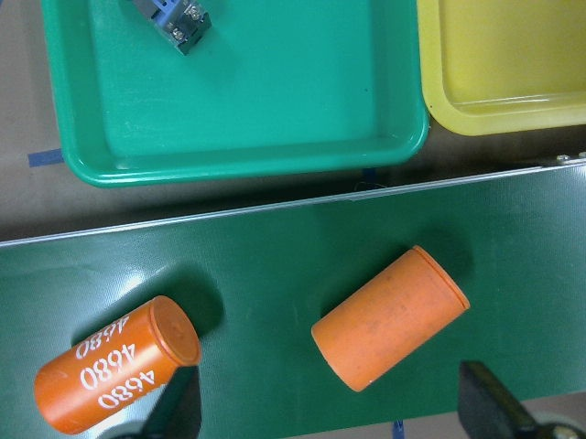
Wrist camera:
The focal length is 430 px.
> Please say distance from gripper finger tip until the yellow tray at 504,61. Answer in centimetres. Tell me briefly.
Something like 27.3 centimeters.
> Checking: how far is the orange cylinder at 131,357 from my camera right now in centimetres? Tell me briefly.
Maybe 23.2 centimeters.
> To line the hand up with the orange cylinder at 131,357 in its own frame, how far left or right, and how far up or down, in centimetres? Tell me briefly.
Go 10.1 centimeters left and 2.5 centimeters down.
